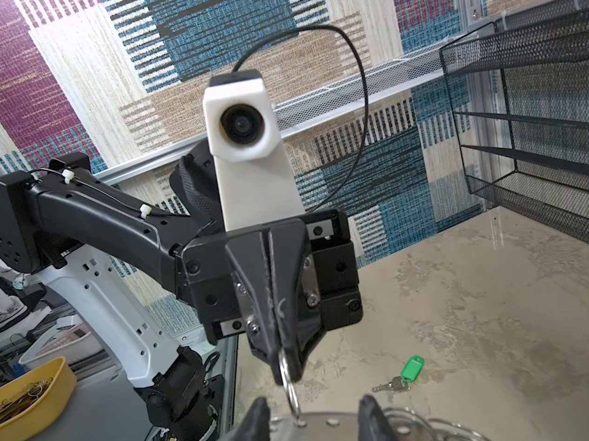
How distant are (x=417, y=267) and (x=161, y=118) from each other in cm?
61.9

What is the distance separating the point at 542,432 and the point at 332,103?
592 millimetres

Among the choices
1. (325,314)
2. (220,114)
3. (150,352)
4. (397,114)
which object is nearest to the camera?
(220,114)

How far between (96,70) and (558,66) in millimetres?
851

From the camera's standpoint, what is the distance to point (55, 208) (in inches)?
13.58

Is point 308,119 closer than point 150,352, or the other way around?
point 150,352

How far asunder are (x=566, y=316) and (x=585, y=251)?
0.169 metres

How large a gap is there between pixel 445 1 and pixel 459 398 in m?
0.715

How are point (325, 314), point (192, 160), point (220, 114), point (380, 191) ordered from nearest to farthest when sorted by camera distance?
point (220, 114)
point (325, 314)
point (192, 160)
point (380, 191)

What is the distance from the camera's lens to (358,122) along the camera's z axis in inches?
28.21

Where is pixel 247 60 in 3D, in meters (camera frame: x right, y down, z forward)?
(-0.094, -0.305, 0.653)

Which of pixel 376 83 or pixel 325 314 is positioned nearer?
pixel 325 314

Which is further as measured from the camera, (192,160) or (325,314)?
(192,160)

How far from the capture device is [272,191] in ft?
0.608

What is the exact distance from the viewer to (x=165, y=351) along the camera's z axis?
18.36 inches

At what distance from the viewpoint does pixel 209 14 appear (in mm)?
622

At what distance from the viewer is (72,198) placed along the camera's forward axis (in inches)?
13.43

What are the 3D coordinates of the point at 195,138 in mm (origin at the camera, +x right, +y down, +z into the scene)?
(-207, -162, 681)

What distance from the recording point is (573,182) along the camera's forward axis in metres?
0.559

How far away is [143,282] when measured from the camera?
0.783 metres

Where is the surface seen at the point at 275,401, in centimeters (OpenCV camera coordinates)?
(-3.0, 28.5, 52.0)

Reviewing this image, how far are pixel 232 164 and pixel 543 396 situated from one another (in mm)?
453

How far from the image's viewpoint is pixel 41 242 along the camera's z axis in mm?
376
